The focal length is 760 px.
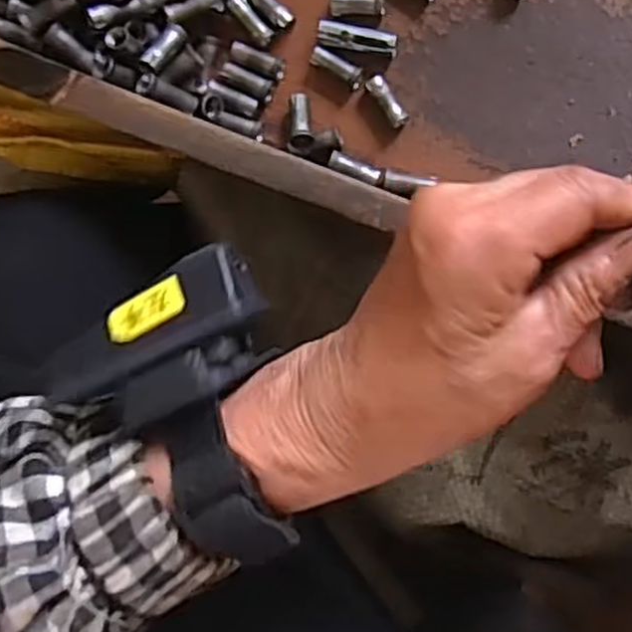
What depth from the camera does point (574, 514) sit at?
1.181 ft

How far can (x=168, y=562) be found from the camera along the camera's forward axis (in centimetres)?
26.2

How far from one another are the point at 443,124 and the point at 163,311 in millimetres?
164

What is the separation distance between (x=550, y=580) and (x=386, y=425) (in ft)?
1.899

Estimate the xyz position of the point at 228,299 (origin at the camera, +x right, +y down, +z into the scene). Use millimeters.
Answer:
(-26, -7, 253)

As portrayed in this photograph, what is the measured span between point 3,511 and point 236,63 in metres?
0.201

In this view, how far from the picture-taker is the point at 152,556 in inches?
10.27

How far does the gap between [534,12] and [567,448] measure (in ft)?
0.684

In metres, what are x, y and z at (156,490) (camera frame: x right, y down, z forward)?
(-0.047, 0.052, 0.262)

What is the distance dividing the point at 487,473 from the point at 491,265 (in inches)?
7.37

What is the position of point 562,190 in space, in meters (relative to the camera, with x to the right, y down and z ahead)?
(0.072, -0.036, 0.209)

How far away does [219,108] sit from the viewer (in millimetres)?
349

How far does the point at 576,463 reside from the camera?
0.358m

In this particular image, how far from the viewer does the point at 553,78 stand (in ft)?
1.101

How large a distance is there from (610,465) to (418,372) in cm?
17.5

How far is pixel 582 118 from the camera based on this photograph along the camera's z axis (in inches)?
13.24

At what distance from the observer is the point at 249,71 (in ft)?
1.142

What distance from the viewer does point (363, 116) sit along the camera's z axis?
352 millimetres
